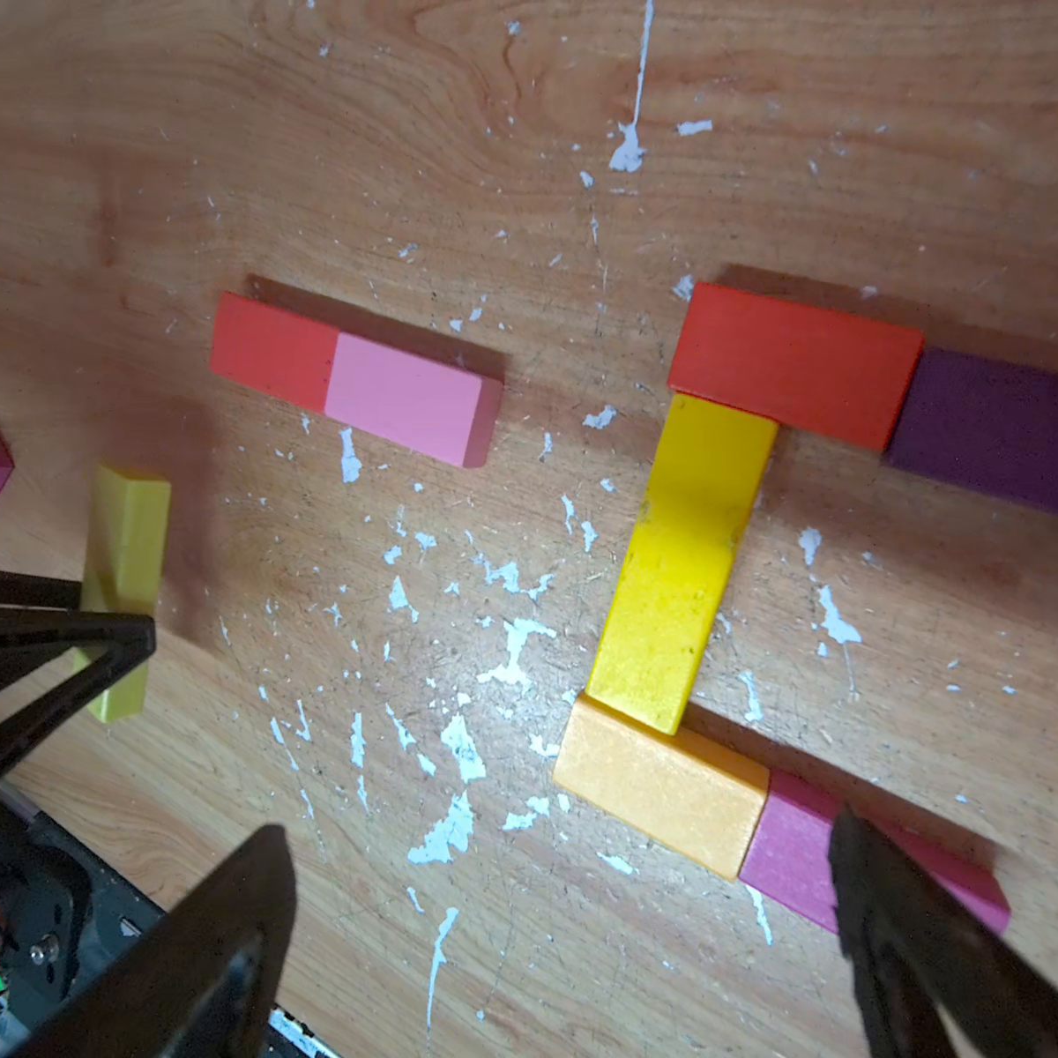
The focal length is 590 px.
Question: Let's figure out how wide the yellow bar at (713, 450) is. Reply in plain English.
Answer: Side to side, the width of the yellow bar at (713, 450) is about 2.9 centimeters.

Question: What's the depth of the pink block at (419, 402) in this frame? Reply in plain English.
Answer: The estimated depth of the pink block at (419, 402) from the camera is 19.9 centimeters.

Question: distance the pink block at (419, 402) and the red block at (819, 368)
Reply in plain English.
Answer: The real-world distance between the pink block at (419, 402) and the red block at (819, 368) is approximately 12.4 centimeters.

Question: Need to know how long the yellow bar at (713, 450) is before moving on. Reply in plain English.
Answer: Measured along its longest side, the yellow bar at (713, 450) is about 8.9 centimeters.

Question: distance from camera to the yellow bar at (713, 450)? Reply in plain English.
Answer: The distance between the lens and the yellow bar at (713, 450) is 16.6 centimeters.

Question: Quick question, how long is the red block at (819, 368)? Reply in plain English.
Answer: The actual length of the red block at (819, 368) is close to 5.9 centimeters.

